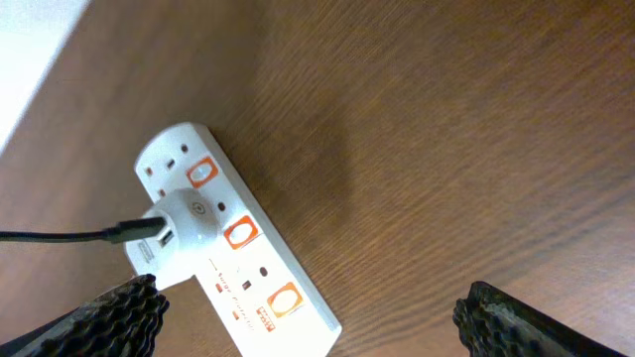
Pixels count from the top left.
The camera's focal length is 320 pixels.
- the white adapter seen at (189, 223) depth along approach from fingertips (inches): 4
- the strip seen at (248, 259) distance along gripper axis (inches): 4
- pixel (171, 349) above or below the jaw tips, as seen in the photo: below
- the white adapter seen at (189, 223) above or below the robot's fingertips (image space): above
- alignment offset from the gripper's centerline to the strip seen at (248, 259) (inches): left 2 and down 3
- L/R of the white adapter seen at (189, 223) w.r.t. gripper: left
